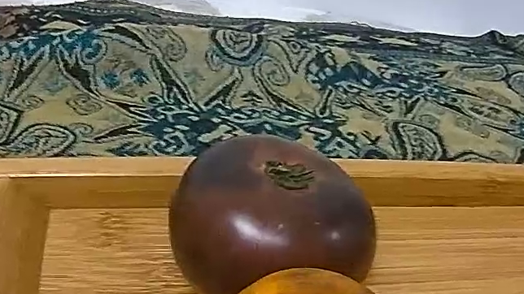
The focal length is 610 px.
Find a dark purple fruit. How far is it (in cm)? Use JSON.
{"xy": [259, 207], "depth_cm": 17.4}
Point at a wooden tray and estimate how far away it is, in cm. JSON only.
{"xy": [50, 283], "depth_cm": 19.3}
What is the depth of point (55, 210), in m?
0.218
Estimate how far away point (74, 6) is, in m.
0.432
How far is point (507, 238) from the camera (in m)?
0.253
